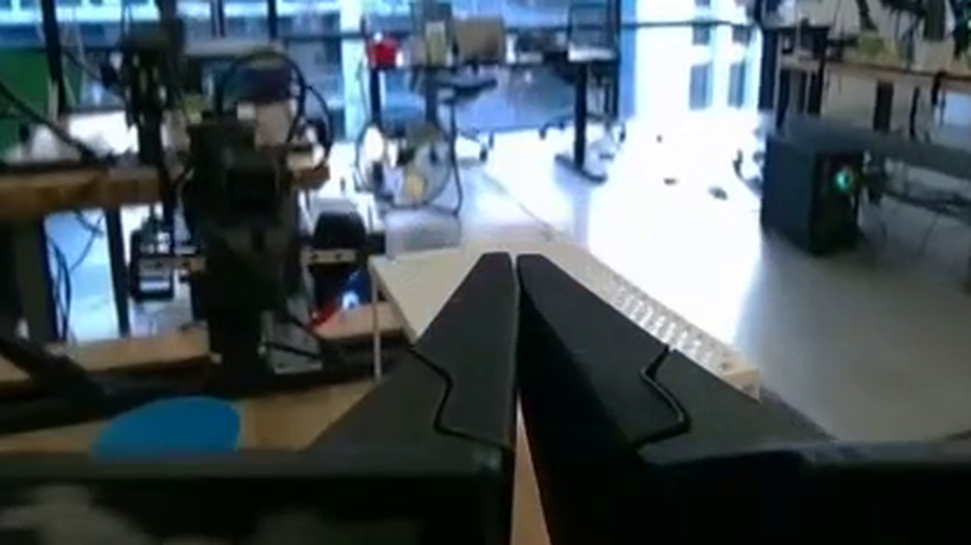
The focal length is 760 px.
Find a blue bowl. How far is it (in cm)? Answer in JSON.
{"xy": [173, 427], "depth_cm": 65.4}
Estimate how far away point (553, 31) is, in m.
5.145
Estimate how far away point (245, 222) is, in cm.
61.7
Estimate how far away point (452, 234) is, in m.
3.861
